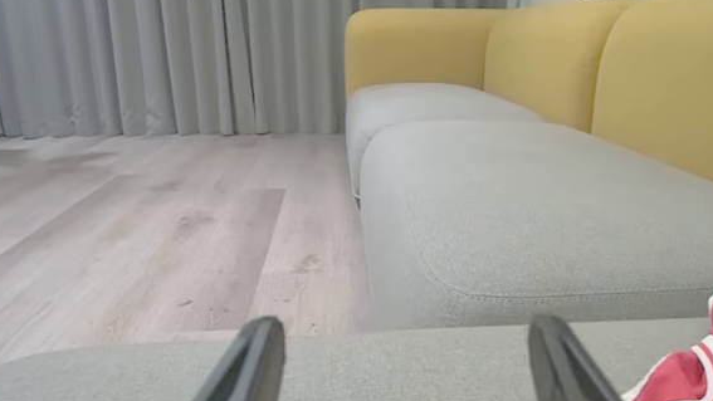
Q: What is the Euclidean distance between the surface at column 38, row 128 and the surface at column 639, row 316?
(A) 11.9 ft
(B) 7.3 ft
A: (A) 11.9 ft
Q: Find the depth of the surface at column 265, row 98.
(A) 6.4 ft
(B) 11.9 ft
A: (B) 11.9 ft
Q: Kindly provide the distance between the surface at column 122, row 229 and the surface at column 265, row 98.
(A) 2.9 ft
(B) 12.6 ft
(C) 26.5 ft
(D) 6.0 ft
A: (D) 6.0 ft
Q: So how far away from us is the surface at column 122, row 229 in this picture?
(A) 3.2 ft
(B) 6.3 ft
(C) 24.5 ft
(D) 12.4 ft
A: (B) 6.3 ft
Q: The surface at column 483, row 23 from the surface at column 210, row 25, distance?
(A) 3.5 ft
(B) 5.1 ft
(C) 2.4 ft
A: (B) 5.1 ft
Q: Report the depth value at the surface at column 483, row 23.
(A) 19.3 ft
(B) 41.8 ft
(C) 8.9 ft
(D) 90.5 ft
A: (C) 8.9 ft
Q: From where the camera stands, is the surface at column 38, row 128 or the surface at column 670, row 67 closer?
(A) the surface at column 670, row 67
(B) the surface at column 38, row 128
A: (A) the surface at column 670, row 67
